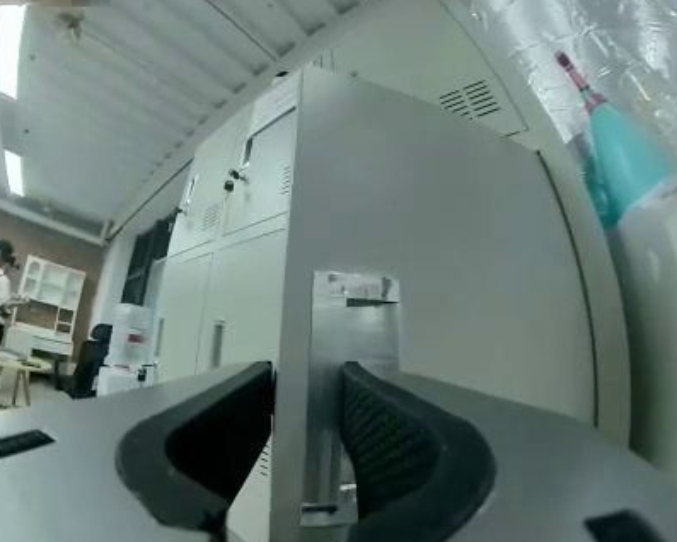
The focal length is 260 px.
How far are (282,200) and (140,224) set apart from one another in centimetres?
376.0

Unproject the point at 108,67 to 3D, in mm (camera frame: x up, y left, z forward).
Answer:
(1441, 1640, 1071)

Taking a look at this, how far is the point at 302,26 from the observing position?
3.731 feet

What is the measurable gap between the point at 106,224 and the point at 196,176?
4.406 metres

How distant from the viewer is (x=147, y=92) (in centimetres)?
138.6

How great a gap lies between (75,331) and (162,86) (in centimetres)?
409.9

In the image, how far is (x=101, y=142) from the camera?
5.752 feet

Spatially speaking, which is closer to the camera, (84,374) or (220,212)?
(220,212)

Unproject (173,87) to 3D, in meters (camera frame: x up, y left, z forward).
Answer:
(1.365, 1.226, 1.406)

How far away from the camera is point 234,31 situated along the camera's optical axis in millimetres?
1099

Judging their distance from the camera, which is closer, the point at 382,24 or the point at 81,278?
the point at 382,24

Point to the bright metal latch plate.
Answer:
[358, 328]

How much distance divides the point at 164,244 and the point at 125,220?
0.931m

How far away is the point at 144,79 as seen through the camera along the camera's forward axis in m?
1.265

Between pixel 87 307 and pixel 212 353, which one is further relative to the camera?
pixel 87 307

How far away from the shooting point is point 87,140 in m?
1.681

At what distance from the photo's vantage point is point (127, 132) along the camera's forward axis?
1712mm

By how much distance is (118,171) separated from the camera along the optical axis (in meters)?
2.228
